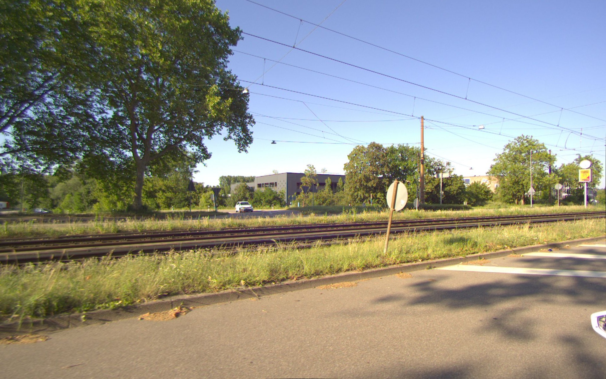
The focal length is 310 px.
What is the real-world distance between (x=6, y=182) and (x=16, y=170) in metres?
1.59

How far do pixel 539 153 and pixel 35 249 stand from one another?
73995 millimetres

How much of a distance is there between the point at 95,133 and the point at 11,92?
18.2 ft

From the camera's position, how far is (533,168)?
59.1m

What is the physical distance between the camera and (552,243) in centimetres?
903

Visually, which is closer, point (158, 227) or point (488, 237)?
point (488, 237)

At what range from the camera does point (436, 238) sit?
7923mm

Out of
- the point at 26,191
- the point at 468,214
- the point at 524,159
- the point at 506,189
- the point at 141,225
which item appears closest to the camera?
the point at 141,225

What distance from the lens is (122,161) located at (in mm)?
29230

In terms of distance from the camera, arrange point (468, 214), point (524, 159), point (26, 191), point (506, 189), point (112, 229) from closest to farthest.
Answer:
point (112, 229), point (468, 214), point (26, 191), point (524, 159), point (506, 189)

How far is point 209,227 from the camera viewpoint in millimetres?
12098

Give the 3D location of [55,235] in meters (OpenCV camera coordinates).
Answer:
(-7.66, 1.27, 9.52)

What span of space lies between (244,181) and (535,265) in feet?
242

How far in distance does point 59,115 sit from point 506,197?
72.7 m

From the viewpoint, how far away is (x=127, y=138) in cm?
2648

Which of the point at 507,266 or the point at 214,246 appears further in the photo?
the point at 214,246

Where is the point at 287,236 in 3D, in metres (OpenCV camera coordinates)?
(-0.59, 1.39, 10.19)

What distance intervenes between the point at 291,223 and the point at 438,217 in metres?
9.64

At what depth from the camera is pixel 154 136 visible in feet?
86.0

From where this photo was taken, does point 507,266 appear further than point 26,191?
No

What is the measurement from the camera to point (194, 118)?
78.7 ft

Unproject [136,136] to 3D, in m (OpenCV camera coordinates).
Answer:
(-16.23, -5.08, 29.84)

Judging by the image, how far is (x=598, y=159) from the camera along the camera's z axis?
2811 inches
